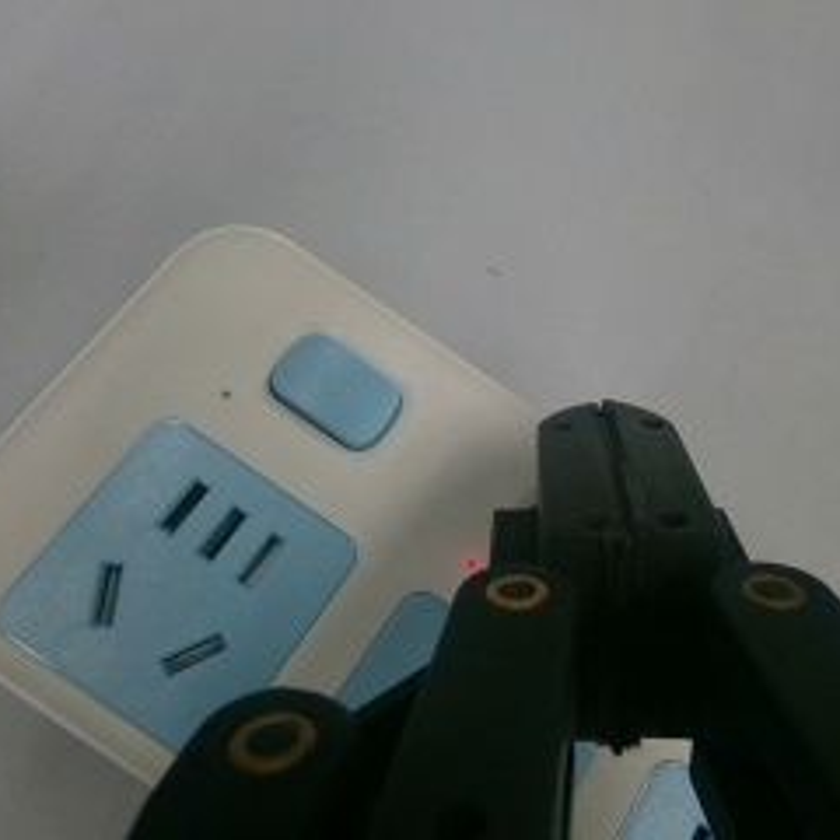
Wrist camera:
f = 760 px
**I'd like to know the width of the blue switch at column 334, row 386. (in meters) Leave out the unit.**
0.012

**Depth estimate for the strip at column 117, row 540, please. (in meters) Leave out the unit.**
0.102

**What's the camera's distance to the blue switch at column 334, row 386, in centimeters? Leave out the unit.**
11.1

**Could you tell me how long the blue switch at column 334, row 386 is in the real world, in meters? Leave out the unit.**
0.019

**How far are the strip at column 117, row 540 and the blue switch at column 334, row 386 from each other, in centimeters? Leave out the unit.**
3.6

